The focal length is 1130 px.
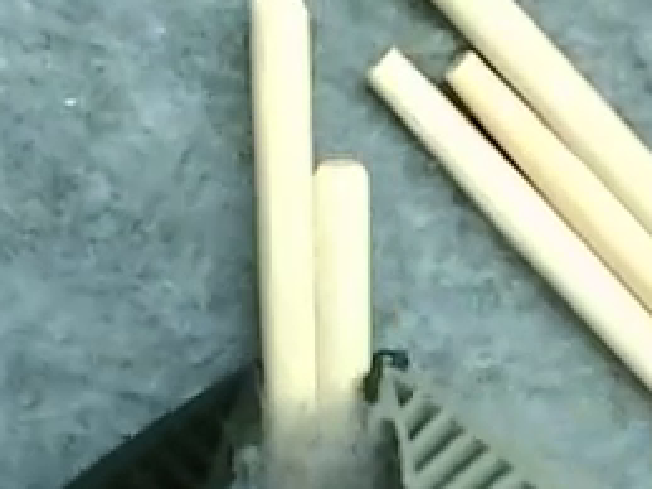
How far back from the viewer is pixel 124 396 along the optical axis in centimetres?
13.1

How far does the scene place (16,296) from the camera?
0.417 ft

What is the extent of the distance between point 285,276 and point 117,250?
0.019 meters

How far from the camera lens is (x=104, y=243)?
0.124m

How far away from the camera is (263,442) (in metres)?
0.121

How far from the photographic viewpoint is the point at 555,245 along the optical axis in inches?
4.62

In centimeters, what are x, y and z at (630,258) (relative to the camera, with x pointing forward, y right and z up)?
(11.8, 3.2, -0.1)

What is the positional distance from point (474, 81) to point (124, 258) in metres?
0.043

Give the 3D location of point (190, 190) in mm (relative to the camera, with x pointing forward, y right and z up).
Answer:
(122, -15, 6)

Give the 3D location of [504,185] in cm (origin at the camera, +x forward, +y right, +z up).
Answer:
(11.5, 1.8, 0.6)

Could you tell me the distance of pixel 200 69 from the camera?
117mm

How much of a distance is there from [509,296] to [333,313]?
0.020 m

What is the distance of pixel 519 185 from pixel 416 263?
0.015 meters

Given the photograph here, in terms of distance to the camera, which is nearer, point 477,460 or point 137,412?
point 477,460

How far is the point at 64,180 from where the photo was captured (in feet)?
0.401

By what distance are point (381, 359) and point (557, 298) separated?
0.021 m

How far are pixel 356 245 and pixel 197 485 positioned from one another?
0.030 metres

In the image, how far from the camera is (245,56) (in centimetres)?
11.7

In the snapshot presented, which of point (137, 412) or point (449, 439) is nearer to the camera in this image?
point (449, 439)

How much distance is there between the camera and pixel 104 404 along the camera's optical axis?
5.17 inches
